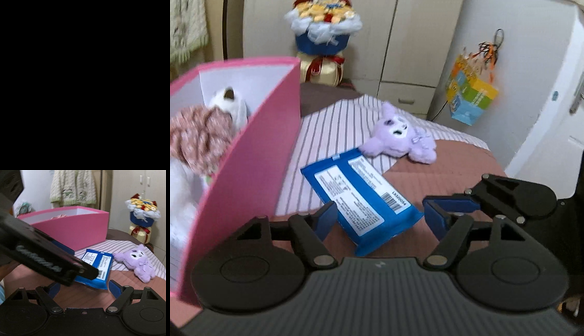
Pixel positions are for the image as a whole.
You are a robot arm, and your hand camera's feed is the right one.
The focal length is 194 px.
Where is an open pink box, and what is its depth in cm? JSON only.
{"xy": [255, 155], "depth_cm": 12.6}
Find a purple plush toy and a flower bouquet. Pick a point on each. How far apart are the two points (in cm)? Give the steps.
Purple plush toy: at (400, 137), depth ≈ 25.8 cm
Flower bouquet: at (323, 28), depth ≈ 47.1 cm
Gap in the image plane ≈ 41.8 cm
Depth gap = 47.1 - 25.8 = 21.3 cm
Distance = sqrt(gap in the image plane^2 + depth gap^2) = sqrt(41.8^2 + 21.3^2) = 46.9 cm
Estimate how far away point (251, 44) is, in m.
0.62
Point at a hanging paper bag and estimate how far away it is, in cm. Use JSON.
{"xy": [470, 93], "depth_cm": 60.8}
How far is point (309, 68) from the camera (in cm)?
60.9
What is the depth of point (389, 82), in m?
0.96
